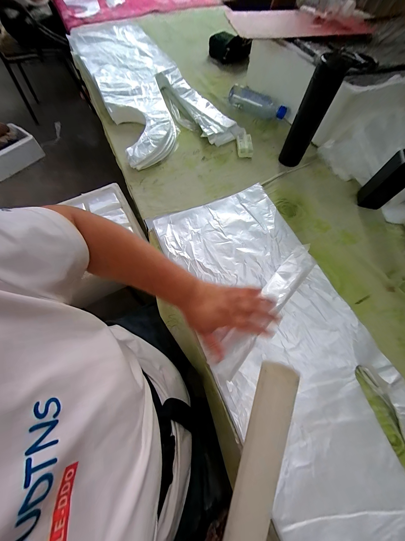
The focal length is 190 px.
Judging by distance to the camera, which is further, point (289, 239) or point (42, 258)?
point (289, 239)

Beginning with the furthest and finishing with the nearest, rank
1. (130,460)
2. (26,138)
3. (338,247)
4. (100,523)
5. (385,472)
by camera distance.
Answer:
(26,138), (338,247), (385,472), (130,460), (100,523)

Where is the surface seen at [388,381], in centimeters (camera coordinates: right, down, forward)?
(31.9, 19.1, 33.3)

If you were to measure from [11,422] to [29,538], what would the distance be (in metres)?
0.071

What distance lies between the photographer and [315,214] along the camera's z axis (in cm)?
50.9

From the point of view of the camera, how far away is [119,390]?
0.688 feet

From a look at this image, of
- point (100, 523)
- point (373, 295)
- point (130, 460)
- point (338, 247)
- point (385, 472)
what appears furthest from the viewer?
point (338, 247)

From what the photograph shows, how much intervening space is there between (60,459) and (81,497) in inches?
1.63

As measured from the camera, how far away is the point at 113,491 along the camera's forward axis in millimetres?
175

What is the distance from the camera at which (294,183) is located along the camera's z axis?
1.810ft

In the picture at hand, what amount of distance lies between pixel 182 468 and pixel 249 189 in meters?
0.607

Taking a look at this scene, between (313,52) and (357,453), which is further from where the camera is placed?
(313,52)

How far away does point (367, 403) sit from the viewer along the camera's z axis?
0.327 metres

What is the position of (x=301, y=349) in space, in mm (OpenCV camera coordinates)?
(184, 147, 361)

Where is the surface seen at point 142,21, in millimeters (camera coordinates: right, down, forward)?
(-310, -1279, 998)

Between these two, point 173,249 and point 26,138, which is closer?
point 173,249

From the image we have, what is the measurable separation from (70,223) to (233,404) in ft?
1.229

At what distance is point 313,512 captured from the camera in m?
0.271

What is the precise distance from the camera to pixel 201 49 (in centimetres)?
81.8

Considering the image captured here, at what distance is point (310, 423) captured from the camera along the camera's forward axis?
0.314 meters

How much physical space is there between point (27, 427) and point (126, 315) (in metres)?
0.382

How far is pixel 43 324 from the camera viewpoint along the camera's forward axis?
0.632 ft

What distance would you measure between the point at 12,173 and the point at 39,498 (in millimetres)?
1954
